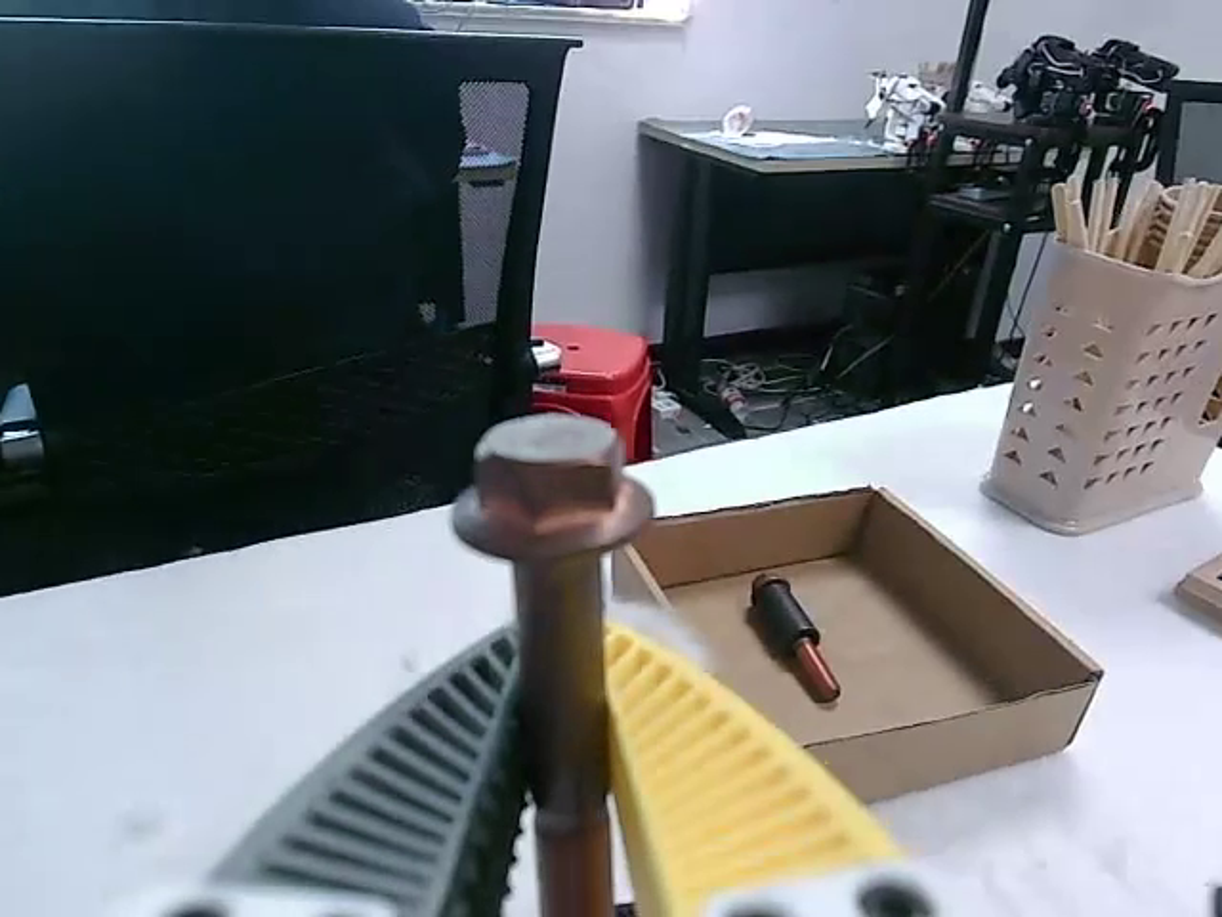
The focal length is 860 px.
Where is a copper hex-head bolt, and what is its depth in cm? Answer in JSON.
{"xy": [548, 505], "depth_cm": 9.2}
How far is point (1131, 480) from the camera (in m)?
0.50
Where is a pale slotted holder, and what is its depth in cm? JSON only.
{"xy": [1114, 419], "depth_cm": 46.5}
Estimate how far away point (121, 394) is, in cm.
73.1
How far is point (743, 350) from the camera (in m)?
2.60
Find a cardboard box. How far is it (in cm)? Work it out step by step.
Position in the image: (965, 686)
Opposite edges: (719, 512), (1016, 762)
Span in the image = sqrt((1016 - 719)**2 + (762 - 512)**2) = 388 px
True span ~ 17.2 cm
Distance = focal length * true span / span in the image = 860 * 17.2 / 388 = 38.1 cm
